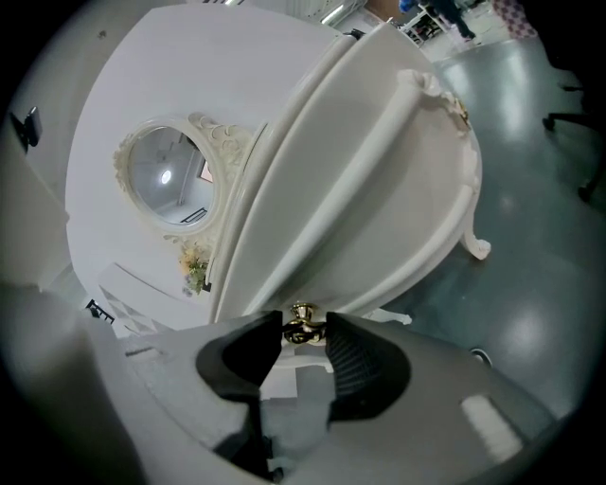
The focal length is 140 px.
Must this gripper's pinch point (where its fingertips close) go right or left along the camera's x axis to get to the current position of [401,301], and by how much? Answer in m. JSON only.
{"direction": "right", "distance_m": 0.467}

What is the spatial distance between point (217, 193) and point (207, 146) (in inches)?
7.78

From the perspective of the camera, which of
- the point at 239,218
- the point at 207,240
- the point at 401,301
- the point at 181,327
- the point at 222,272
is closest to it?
the point at 239,218

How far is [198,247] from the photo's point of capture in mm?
642

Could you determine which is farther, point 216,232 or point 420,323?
point 216,232

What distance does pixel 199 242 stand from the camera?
64.1 cm

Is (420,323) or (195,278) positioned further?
(195,278)

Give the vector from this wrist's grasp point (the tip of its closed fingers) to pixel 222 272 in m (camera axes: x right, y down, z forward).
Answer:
(-0.138, 0.006, 0.135)

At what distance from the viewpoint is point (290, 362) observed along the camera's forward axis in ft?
1.927

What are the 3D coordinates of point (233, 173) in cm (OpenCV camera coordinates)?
(-27.5, -26.9, 51.5)

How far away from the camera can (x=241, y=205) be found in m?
0.169

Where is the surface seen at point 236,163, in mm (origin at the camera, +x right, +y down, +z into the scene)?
(-258, -304, 496)

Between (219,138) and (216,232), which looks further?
(216,232)

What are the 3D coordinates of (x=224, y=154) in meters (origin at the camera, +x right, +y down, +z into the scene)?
(-0.300, -0.335, 0.472)

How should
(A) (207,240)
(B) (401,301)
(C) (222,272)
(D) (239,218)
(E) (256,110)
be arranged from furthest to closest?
(A) (207,240) → (B) (401,301) → (E) (256,110) → (C) (222,272) → (D) (239,218)

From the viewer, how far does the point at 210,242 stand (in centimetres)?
65.2

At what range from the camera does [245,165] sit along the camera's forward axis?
1.316 ft

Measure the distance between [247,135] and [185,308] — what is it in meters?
1.317

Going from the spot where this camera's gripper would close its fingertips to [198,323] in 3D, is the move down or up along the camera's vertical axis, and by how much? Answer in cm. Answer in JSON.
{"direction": "down", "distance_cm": 62.0}

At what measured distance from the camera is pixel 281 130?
128 millimetres

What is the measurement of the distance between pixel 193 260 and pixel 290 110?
2.472ft

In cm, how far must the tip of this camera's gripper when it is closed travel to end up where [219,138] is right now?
63.5

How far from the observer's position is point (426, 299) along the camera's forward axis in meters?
0.459

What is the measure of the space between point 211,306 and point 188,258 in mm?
448

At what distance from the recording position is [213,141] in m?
0.438

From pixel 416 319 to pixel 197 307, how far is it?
1.498m

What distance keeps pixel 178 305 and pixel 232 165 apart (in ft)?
3.923
